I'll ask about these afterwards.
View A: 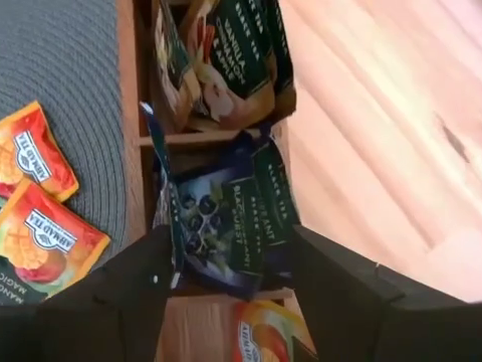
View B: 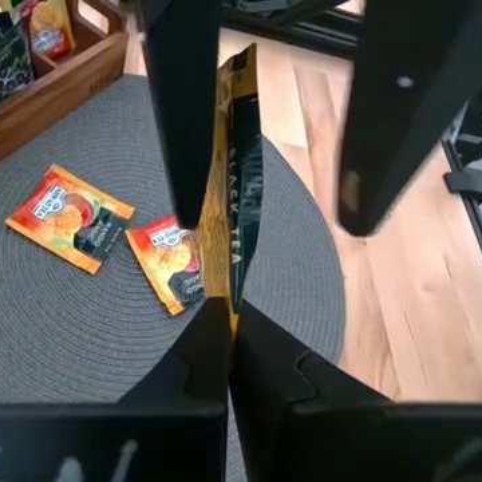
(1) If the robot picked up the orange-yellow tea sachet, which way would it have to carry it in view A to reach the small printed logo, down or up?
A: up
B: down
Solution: B
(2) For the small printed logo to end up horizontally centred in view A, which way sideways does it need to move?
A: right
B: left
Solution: A
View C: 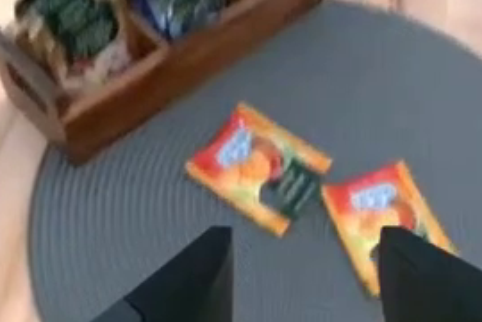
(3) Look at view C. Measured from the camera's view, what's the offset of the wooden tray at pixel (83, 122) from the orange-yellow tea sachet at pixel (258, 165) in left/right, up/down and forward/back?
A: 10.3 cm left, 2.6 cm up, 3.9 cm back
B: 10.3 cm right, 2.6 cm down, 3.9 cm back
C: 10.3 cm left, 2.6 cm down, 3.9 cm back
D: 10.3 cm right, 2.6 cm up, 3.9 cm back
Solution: A
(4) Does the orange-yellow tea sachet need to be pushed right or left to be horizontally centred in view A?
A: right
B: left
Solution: A
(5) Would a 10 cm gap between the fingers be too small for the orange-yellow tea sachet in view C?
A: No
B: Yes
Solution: A
